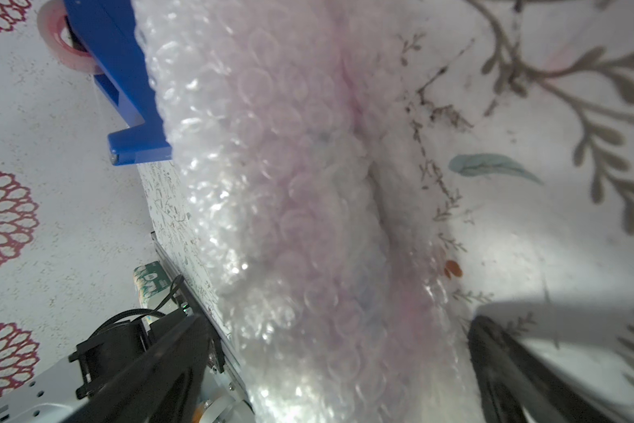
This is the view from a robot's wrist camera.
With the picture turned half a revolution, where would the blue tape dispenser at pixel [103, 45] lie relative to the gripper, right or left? right
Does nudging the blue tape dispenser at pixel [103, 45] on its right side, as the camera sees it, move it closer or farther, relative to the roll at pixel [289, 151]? farther
